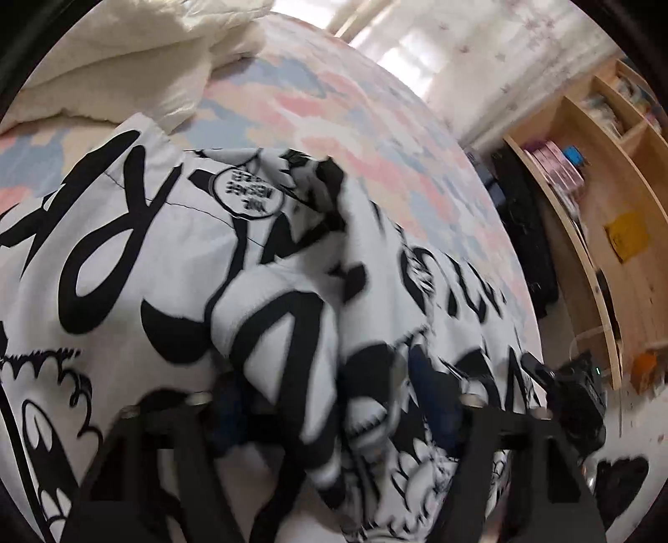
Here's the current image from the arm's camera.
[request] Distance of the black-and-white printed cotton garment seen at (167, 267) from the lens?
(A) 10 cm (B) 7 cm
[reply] (A)
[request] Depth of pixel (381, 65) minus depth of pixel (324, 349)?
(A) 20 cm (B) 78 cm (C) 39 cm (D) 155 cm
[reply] (B)
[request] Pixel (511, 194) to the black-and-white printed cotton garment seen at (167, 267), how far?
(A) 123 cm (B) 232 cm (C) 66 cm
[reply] (A)
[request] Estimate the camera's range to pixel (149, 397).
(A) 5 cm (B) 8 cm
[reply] (B)
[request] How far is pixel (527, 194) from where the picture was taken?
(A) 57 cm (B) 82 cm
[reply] (B)
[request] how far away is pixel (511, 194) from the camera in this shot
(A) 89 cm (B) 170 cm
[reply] (A)
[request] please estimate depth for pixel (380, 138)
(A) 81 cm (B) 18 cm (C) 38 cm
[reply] (C)
